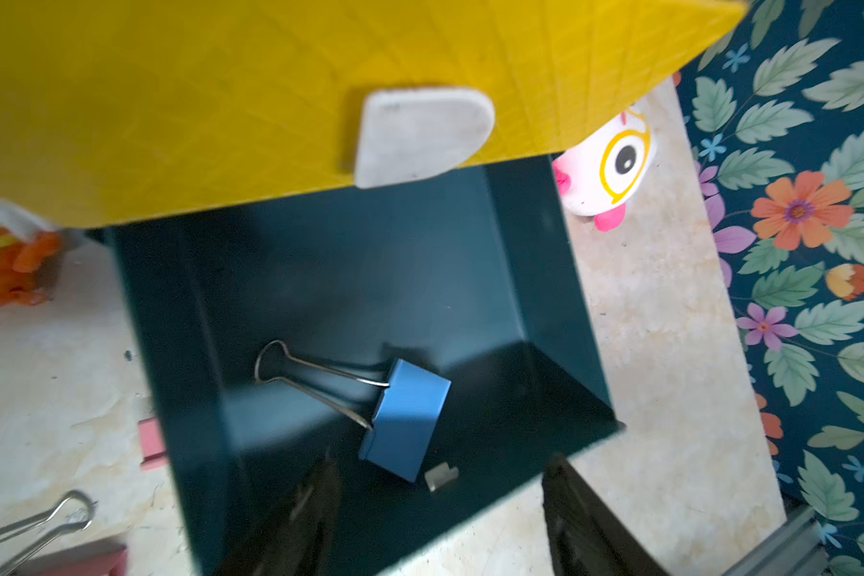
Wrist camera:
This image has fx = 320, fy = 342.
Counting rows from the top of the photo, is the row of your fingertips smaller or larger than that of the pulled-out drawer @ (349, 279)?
The row number is larger for the fingertips.
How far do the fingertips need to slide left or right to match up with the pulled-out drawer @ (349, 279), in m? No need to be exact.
0.05 metres to the left, roughly.
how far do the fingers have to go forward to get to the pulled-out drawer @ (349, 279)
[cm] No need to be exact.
The pulled-out drawer @ (349, 279): 10 centimetres.
